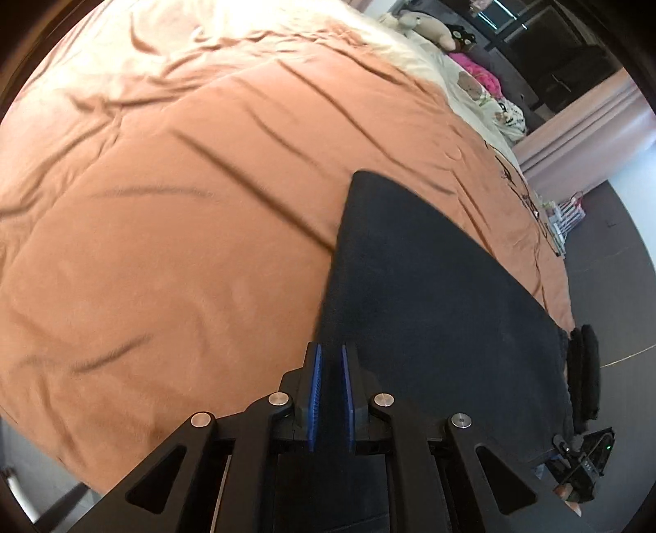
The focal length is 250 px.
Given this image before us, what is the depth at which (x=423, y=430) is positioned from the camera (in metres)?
0.060

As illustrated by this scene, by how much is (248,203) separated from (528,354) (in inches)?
14.66

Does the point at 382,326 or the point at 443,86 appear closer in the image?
the point at 382,326

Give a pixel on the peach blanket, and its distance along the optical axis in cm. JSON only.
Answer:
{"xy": [164, 247], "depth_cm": 13.0}

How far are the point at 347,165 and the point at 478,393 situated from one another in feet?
0.856

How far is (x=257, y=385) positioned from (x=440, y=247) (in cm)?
19.9

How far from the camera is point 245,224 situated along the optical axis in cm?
16.4

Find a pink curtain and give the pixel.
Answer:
(593,123)

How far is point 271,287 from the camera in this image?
0.513ft

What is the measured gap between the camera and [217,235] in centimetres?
15.1

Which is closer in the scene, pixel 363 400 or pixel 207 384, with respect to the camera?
pixel 363 400

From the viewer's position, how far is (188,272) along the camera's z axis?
0.438 feet

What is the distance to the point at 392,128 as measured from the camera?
1.112 feet

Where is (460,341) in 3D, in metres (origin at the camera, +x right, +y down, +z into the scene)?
(0.116, 0.053, 0.200)

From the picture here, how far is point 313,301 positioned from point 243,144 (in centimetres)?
15.0

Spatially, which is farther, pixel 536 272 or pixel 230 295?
pixel 536 272

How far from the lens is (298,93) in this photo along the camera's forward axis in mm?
267

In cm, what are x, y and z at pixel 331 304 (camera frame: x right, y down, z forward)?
(0.1, 1.4, 15.6)

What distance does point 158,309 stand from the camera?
116mm
